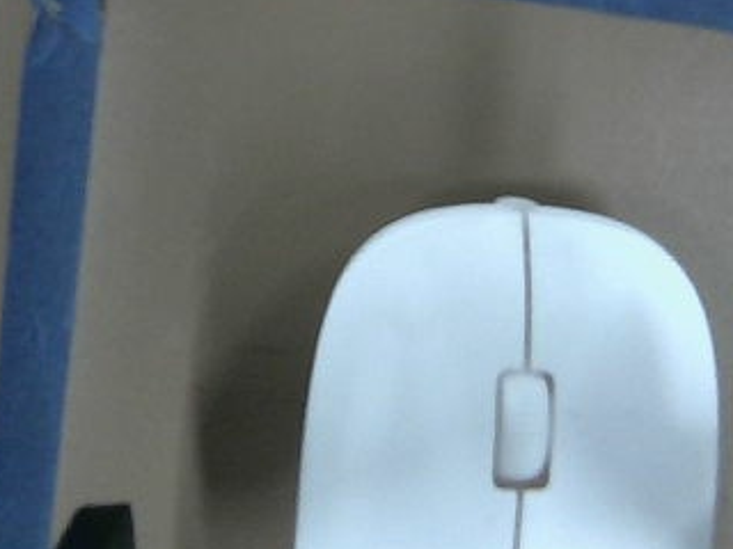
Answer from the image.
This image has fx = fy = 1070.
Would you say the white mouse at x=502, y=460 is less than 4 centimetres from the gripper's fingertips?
yes

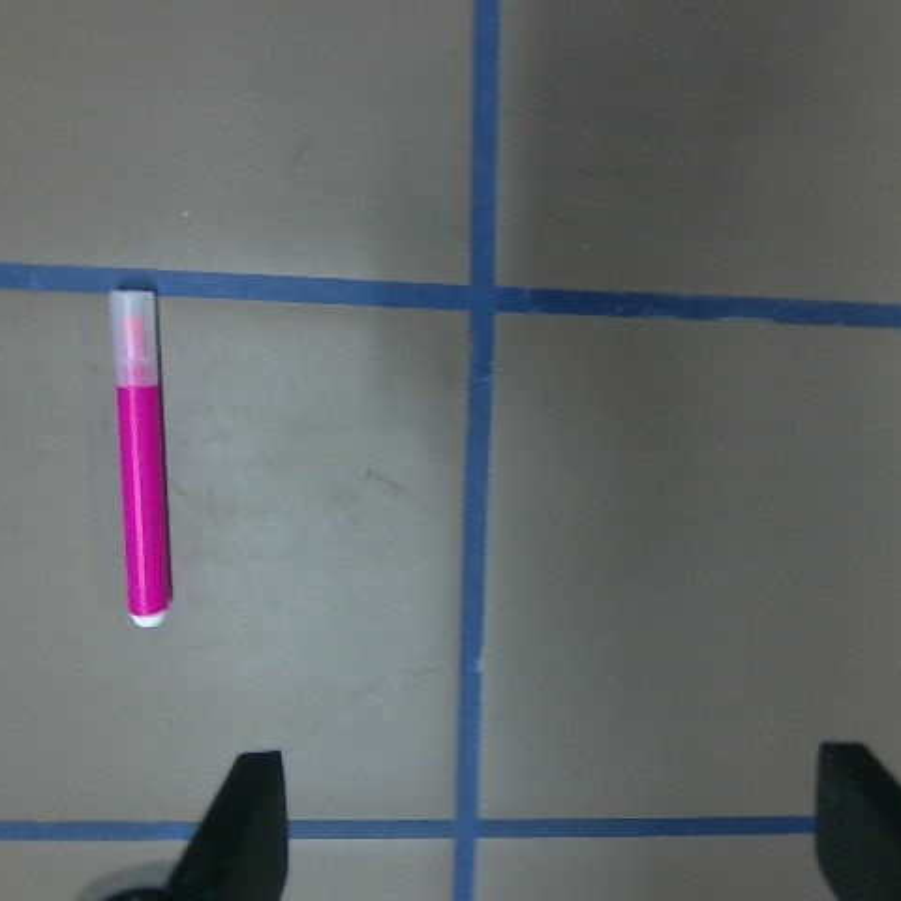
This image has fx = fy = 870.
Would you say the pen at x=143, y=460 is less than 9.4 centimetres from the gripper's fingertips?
no

